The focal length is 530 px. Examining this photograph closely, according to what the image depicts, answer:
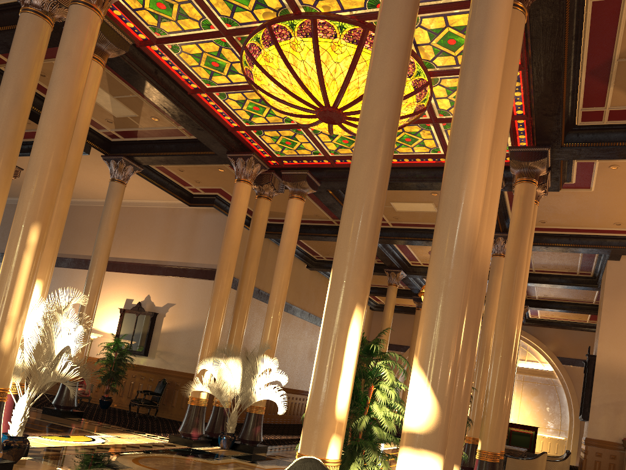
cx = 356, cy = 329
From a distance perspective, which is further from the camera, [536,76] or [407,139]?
[407,139]

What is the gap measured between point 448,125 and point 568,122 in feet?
6.29

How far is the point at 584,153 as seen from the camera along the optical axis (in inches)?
342

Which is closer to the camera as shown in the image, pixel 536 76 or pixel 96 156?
pixel 536 76

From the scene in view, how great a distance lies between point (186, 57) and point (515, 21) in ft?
17.8

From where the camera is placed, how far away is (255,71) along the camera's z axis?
7.91m

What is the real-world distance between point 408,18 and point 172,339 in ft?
40.6

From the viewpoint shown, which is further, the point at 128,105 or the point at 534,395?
the point at 534,395

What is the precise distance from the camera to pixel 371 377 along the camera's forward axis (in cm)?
487

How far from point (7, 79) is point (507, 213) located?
9.85 meters

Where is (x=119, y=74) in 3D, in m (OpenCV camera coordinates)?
(-3.86, -4.11, 8.58)

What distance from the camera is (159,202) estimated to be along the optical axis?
16.2m

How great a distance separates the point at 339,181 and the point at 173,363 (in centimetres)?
725

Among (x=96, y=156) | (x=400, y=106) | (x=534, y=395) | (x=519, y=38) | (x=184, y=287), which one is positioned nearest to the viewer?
(x=400, y=106)

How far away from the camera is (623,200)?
10850 mm

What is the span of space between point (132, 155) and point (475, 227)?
33.9ft

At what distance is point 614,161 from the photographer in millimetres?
9392

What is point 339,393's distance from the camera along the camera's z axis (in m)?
4.20

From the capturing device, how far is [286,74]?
24.9ft

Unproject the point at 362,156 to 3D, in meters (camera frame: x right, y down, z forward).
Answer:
(0.05, -1.44, 4.44)

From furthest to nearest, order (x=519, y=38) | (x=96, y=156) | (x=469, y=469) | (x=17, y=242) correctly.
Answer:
1. (x=96, y=156)
2. (x=469, y=469)
3. (x=17, y=242)
4. (x=519, y=38)

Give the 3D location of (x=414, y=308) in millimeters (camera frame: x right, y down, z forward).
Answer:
(2942, -1038, 26221)

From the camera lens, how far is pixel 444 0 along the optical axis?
631 centimetres
